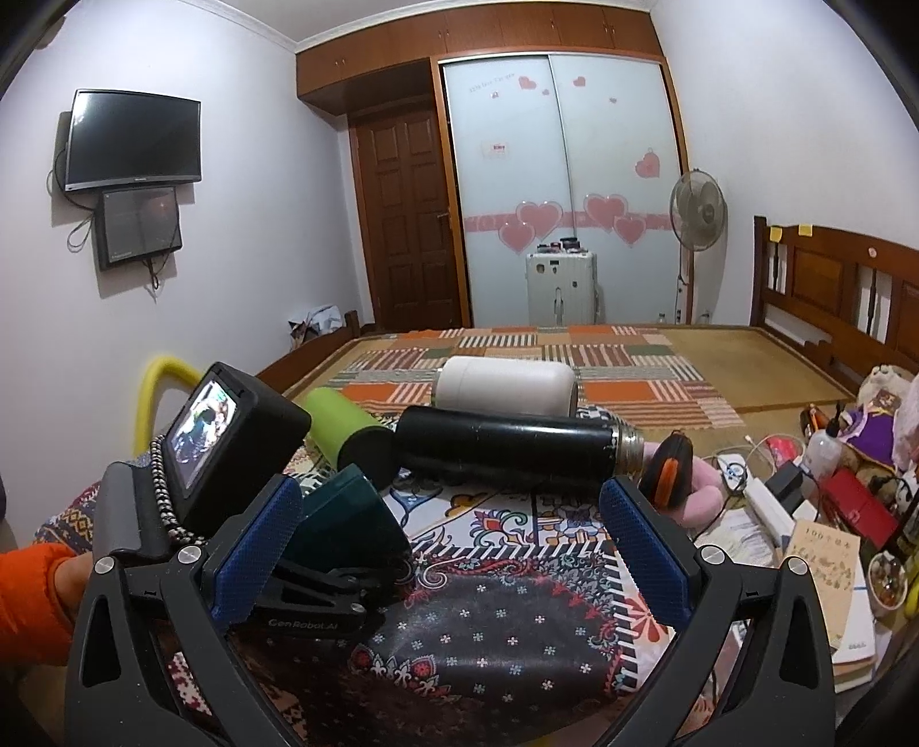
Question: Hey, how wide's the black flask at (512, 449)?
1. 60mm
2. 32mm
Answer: 1

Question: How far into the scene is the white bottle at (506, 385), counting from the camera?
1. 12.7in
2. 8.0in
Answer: 1

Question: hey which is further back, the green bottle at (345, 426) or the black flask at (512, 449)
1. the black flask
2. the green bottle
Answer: 2

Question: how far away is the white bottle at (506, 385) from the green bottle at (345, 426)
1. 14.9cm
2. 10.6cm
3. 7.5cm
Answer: 1

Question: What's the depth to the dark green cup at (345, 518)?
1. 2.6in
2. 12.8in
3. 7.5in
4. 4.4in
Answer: 3

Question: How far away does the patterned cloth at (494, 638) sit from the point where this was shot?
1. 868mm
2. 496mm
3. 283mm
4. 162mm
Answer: 4

